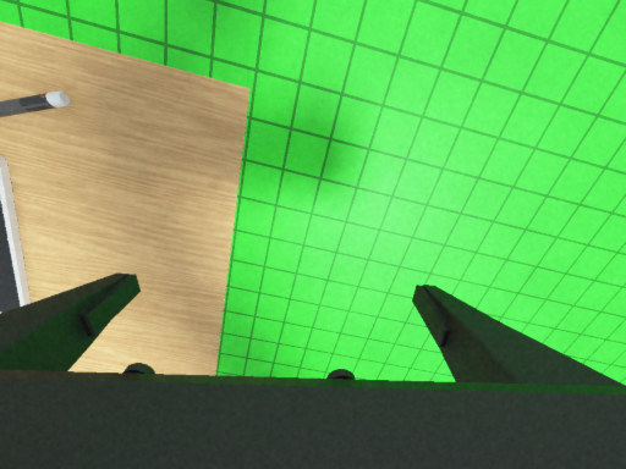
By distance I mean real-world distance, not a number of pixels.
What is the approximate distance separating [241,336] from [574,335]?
32.2 centimetres

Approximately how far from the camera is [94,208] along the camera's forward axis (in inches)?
7.51

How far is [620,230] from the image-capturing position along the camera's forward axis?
0.194 metres

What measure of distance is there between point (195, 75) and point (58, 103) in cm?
8.9

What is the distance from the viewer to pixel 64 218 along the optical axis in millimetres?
194

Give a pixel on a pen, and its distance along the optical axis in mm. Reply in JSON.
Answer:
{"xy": [33, 103], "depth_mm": 155}

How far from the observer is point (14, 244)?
7.75 inches

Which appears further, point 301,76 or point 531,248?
point 531,248

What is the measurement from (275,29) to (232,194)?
0.351ft

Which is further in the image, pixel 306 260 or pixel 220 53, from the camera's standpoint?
pixel 306 260

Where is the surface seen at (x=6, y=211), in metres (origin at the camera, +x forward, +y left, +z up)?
(0.185, 0.231, 0.017)

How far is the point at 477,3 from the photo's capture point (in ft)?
0.462

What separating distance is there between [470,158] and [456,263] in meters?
0.086

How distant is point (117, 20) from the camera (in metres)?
0.145

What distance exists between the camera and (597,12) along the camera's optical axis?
5.59 inches

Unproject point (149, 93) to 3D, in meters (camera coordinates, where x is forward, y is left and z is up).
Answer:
(0.160, 0.106, 0.092)

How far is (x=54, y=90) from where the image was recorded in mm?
160
